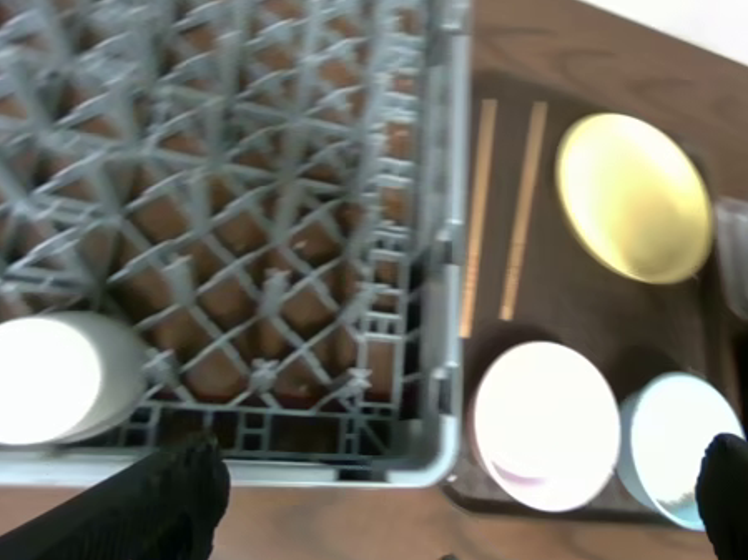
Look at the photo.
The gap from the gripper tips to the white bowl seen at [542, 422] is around 36.7 centimeters.
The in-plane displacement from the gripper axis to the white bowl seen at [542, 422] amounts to 7.1 centimeters to the right and 23.4 centimeters down.
